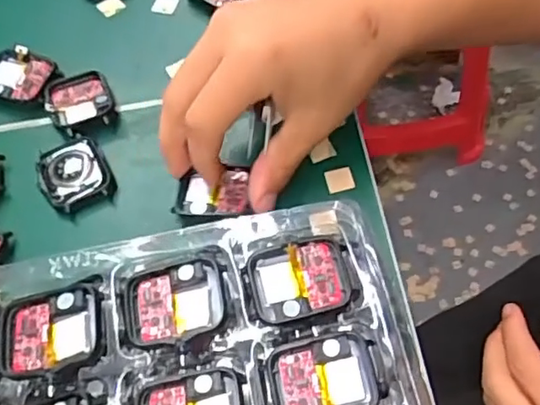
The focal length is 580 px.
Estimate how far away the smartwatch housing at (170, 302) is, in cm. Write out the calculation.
Edge pixels: (128, 302), (224, 302)
Real size ≈ 4.3 cm
Size in pixels = 224 − 128 = 96 px
Depth = focal length × real size / size in pixels = 580 × 4.3 / 96 = 26.0 cm
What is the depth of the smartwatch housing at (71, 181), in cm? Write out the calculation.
Edge pixels: (41, 191), (107, 162)
Real size ≈ 4.2 cm
Size in pixels = √((107 − 41)² + (191 − 162)²) = 72 px
Depth = focal length × real size / size in pixels = 580 × 4.2 / 72 = 33.8 cm
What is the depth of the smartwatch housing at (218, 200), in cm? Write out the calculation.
Edge pixels: (175, 202), (248, 197)
Real size ≈ 4.2 cm
Size in pixels = √((248 − 175)² + (202 − 197)²) = 73 px
Depth = focal length × real size / size in pixels = 580 × 4.2 / 73 = 33.4 cm
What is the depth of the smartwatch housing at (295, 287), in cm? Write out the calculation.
Edge pixels: (253, 298), (347, 271)
Real size ≈ 4.4 cm
Size in pixels = √((347 − 253)² + (298 − 271)²) = 98 px
Depth = focal length × real size / size in pixels = 580 × 4.4 / 98 = 26.0 cm
